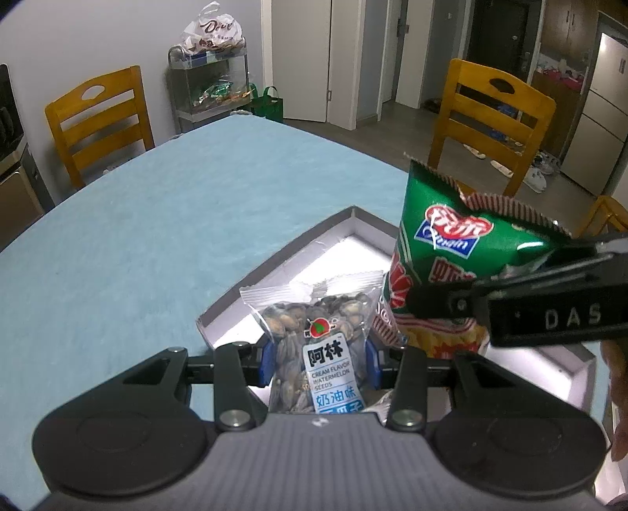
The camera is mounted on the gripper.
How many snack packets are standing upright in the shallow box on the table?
Two packets.
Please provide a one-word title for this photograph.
Snacks
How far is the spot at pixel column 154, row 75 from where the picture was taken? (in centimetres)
About 103 cm.
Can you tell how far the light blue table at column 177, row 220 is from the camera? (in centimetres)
About 34 cm.
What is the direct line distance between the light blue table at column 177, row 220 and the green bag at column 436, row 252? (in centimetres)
About 31 cm.
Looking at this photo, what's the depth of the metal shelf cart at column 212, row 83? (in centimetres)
About 120 cm.
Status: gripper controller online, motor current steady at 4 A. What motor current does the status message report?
The status message reports a motor current of 4 A.
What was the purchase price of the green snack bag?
The photo cannot show that.
